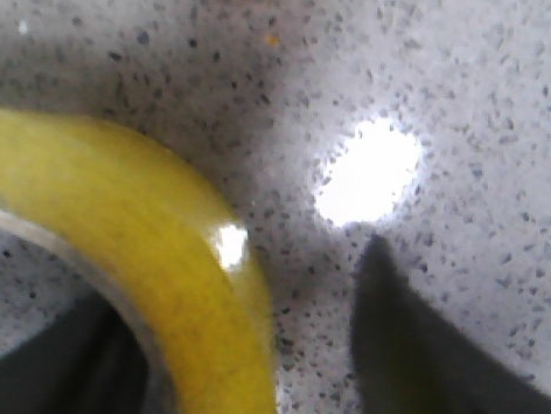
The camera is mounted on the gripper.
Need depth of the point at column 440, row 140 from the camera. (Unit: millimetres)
The photo places the point at column 440, row 140 at a depth of 134 millimetres.

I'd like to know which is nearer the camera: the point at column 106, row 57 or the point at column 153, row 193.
Between the point at column 106, row 57 and the point at column 153, row 193, the lens is nearest to the point at column 153, row 193.

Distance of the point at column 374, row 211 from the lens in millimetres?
In camera coordinates, the point at column 374, row 211 has a depth of 136 millimetres.

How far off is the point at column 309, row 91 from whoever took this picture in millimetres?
In camera coordinates, the point at column 309, row 91 has a depth of 132 millimetres.

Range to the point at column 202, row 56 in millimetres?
The camera is separated from the point at column 202, row 56 by 131 millimetres.

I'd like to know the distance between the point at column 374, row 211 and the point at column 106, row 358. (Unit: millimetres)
The Euclidean distance from the point at column 374, row 211 to the point at column 106, row 358 measures 70 millimetres.

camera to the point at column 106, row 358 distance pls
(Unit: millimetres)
In this image, the depth of the point at column 106, row 358 is roughly 93 millimetres.

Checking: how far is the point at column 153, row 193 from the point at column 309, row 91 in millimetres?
The actual distance between the point at column 153, row 193 and the point at column 309, row 91 is close to 56 millimetres.

